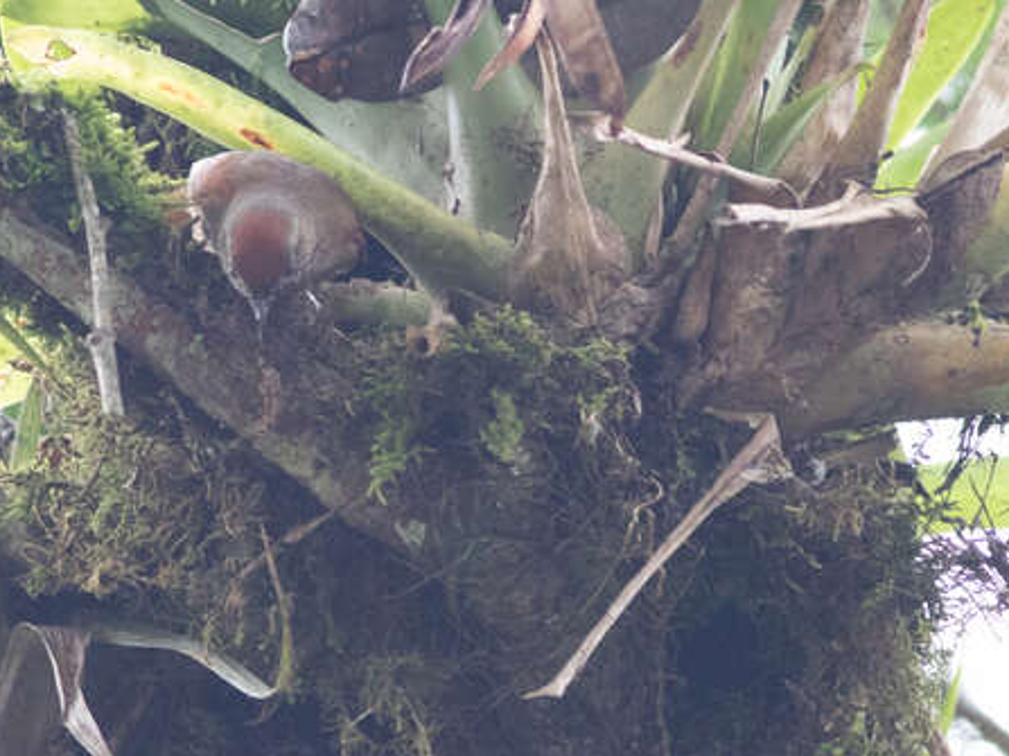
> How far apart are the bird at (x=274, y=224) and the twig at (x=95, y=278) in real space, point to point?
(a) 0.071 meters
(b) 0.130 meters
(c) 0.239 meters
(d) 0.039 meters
a
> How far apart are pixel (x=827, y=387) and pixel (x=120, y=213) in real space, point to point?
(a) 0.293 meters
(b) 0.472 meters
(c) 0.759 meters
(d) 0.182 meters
a
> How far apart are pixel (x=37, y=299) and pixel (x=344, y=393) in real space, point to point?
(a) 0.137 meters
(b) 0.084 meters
a
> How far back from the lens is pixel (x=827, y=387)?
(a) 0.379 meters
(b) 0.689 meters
b
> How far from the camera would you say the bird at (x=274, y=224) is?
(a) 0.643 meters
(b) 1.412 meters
a
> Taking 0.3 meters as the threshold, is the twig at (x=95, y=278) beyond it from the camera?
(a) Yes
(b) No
a
